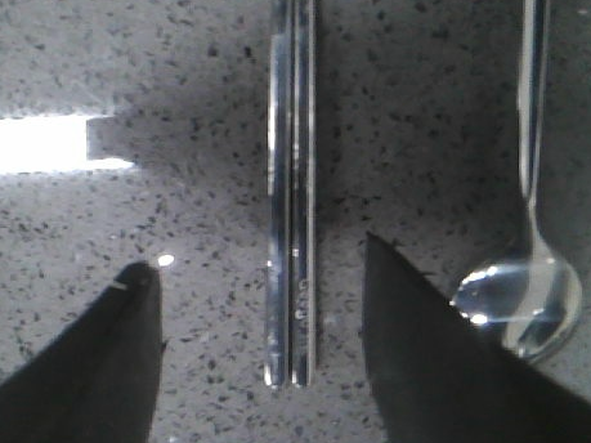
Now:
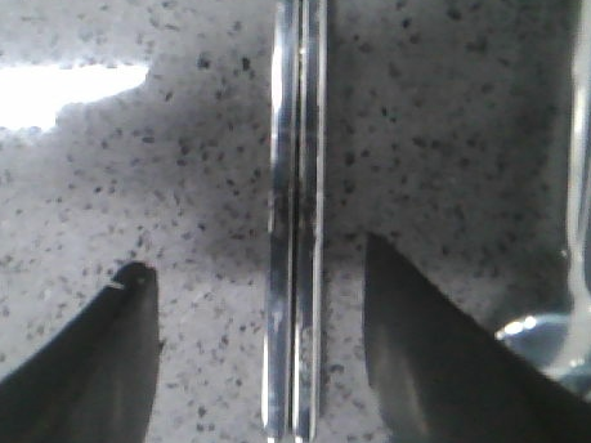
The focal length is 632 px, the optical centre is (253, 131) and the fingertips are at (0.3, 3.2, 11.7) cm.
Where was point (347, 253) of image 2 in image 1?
[336, 216]
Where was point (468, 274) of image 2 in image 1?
[440, 233]
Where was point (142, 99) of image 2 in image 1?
[160, 84]
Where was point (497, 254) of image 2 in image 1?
[465, 214]
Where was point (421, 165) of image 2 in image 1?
[397, 137]
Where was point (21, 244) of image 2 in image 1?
[56, 212]
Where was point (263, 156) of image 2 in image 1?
[263, 132]
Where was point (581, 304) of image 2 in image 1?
[538, 256]
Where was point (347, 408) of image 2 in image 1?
[340, 358]
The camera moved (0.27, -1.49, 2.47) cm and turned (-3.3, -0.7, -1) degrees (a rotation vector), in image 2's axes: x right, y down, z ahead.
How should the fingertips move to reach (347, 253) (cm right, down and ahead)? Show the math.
Match in image 1: (336, 216)
Lens distortion: small
Corrected for the turn = (336, 216) rotated by (3.3, 0.7, 1) degrees = (342, 181)
Parallax in y = 181 - 253 = -72 px
Pixels from centre = 181 - 131 = 50 px
Depth = (focal length * move down - pixels from centre * move ahead) / parallax = (632 * (-1.49) - 50 * 2.47) / (-72) = (-941.68 - 123.5) / (-72) = -1065.18 / (-72) = 14.8 cm
Right of the camera = (x - centre x) * depth / focal length = (347 - 253) * 14.8 / 632 = 2.2 cm
Down from the camera = (y - centre y) * depth / focal length = (253 - 131) * 14.8 / 632 = 2.9 cm
Offset = (right, down, depth) - fingertips = (2.2, 2.9, 14.8) - (0.3, 3.2, 11.7) = (1.9, -0.3, 3.1) cm
Would closing now pinch that exact spot? no
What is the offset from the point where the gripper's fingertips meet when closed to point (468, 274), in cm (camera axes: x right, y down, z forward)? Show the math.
Match in image 1: (440, 233)
Lens distortion: small
Corrected for the turn = (440, 233) rotated by (3.3, 0.7, 1) degrees = (445, 200)
Parallax in y = 200 - 274 = -74 px
Pixels from centre = 200 - 131 = 69 px
Depth = (focal length * move down - pixels from centre * move ahead) / parallax = (632 * (-1.49) - 69 * 2.47) / (-74) = (-941.68 - 170.43) / (-74) = -1112.11 / (-74) = 15.0 cm
Right of the camera = (x - centre x) * depth / focal length = (468 - 253) * 15.0 / 632 = 5.1 cm
Down from the camera = (y - centre y) * depth / focal length = (274 - 131) * 15.0 / 632 = 3.4 cm
Offset = (right, down, depth) - fingertips = (5.1, 3.4, 15.0) - (0.3, 3.2, 11.7) = (4.8, 0.2, 3.3) cm
Would closing now pinch that exact spot? no
